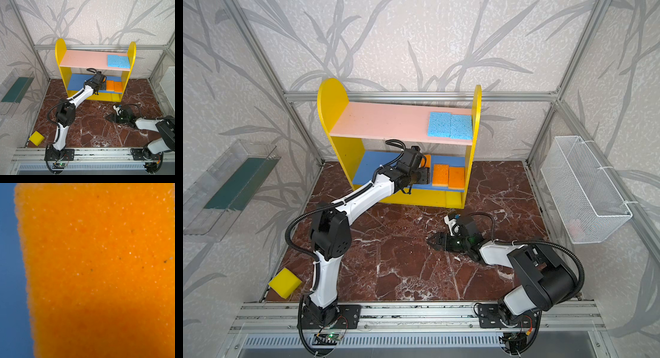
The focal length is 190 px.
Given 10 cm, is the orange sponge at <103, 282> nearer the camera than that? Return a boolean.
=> true
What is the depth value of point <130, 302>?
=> approximately 8 cm
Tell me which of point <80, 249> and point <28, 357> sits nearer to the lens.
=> point <80, 249>
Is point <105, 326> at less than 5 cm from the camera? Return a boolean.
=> false
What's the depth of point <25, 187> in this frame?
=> approximately 8 cm
